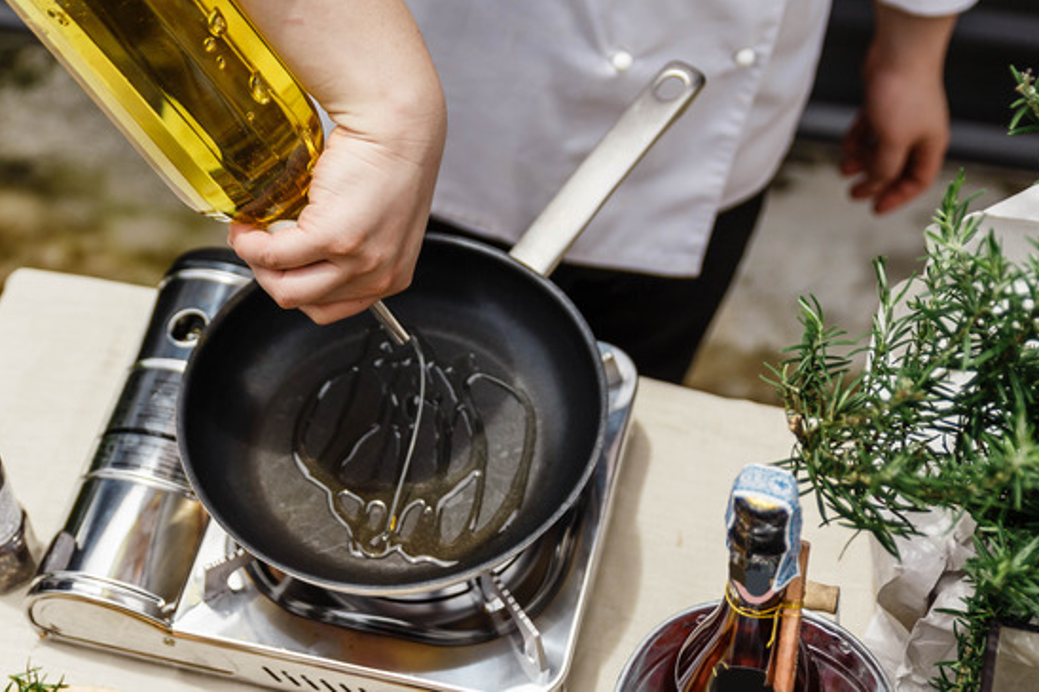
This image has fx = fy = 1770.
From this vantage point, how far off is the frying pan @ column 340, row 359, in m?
about 1.100 m
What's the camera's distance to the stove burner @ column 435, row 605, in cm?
about 101.0 cm
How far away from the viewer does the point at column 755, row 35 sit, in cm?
about 118.1 cm
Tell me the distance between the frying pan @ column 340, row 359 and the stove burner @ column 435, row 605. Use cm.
about 17.3 cm
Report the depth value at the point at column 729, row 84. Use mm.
about 1218 mm
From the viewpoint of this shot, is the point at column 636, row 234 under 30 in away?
no
